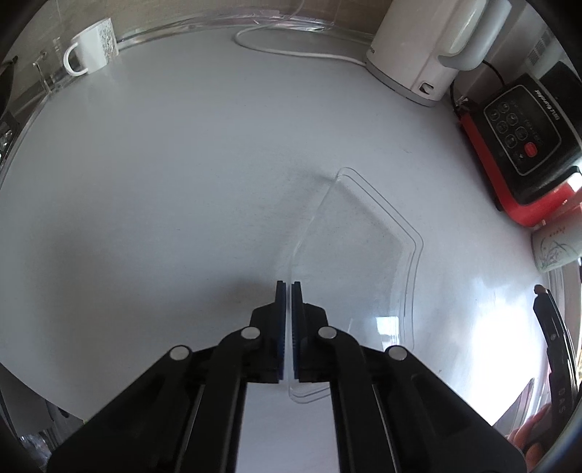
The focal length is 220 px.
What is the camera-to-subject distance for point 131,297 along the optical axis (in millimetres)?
120

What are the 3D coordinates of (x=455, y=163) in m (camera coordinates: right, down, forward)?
(0.220, -0.096, 0.219)

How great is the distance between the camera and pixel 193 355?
0.067 meters

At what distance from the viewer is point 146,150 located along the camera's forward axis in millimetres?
158

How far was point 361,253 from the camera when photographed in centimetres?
15.5

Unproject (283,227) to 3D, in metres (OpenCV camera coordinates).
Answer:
(-0.003, -0.007, 0.152)

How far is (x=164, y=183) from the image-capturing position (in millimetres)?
150

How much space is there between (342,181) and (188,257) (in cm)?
12.8

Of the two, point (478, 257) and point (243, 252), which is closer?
point (243, 252)

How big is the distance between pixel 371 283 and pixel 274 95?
0.665 ft

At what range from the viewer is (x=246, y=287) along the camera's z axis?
5.32 inches

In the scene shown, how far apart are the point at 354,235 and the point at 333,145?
0.086 metres

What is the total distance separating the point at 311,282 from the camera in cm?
14.2

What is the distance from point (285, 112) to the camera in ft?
0.634

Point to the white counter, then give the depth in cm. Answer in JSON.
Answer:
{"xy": [164, 200], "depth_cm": 14.6}

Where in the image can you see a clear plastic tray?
(364, 255)

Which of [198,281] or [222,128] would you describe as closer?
[198,281]

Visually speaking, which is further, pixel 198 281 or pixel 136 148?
pixel 136 148

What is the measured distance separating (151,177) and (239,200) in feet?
0.255
